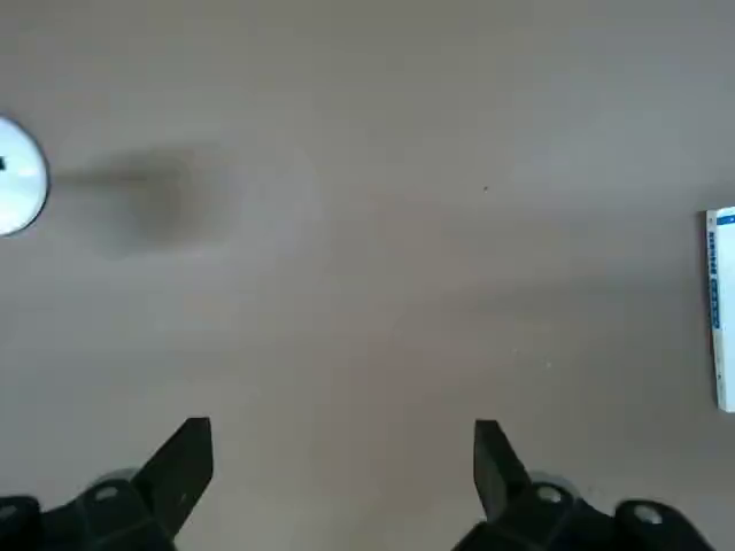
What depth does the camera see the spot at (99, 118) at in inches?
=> Around 19.9 in.
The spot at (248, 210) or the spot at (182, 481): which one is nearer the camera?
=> The spot at (182, 481).
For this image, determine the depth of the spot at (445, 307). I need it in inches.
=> Around 20.6 in.
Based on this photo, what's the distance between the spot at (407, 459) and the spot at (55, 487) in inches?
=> Around 18.1 in.
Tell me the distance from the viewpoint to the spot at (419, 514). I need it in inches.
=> Around 22.2 in.
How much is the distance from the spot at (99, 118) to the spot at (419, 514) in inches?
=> Around 24.2 in.
